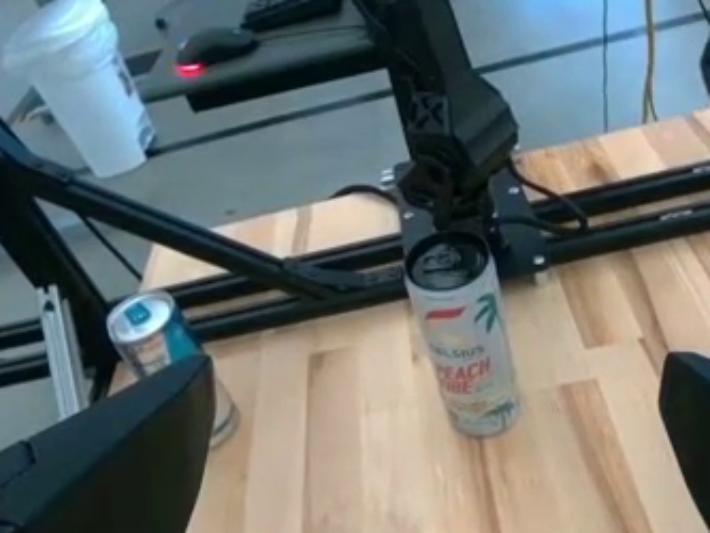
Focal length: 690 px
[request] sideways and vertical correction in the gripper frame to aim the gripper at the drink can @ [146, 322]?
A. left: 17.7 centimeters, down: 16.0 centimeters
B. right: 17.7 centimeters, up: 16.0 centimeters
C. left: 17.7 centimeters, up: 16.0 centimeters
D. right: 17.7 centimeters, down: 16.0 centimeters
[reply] A
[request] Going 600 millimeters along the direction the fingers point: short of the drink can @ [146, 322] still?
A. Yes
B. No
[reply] B
